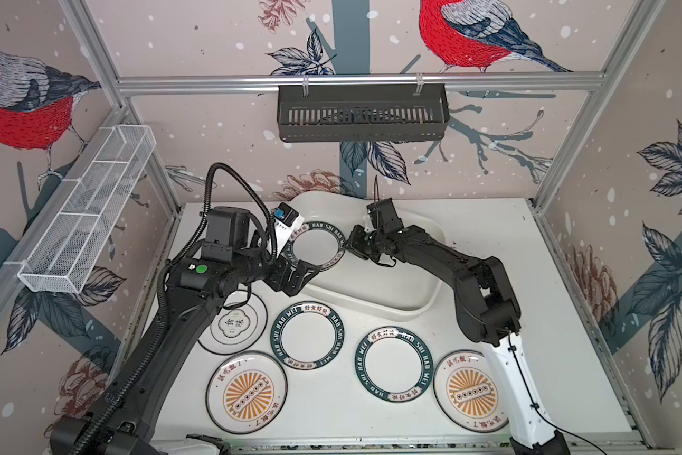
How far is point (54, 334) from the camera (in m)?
0.774
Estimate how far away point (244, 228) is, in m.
0.609
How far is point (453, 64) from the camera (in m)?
0.945
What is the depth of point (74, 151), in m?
0.848
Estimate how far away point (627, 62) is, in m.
0.889
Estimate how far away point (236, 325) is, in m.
0.964
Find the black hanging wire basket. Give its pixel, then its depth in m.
(327, 112), 1.080 m
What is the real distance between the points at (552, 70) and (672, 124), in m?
0.300
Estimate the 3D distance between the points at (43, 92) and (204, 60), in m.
0.339
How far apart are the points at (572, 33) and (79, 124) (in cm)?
113.4
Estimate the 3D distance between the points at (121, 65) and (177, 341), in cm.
77.5
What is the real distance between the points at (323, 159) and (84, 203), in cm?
62.0
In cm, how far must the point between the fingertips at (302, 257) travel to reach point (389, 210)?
24.3
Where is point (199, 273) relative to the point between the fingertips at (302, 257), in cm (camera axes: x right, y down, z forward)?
-12.3, 1.0, -23.5
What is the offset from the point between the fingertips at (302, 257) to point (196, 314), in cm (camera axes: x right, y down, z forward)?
-11.4, 5.9, -27.3
